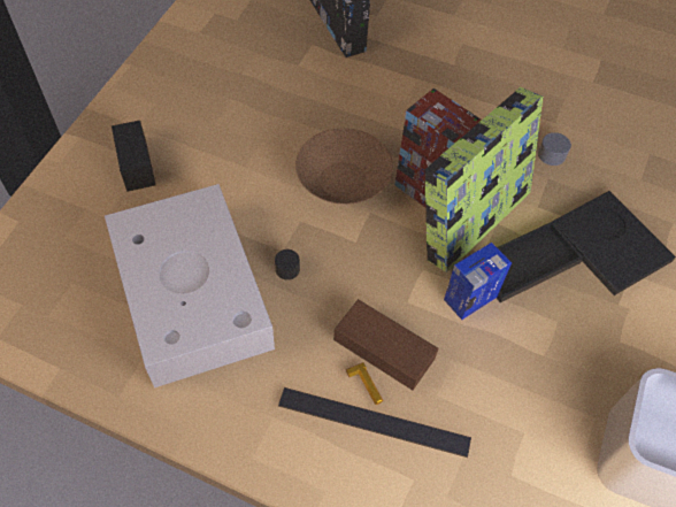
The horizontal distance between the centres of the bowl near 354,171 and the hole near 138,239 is 9.5 inches.
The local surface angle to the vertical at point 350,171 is 90°.
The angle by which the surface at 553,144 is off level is 1°.
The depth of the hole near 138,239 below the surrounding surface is 0.6 inches.
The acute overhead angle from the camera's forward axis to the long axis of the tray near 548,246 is 58°.
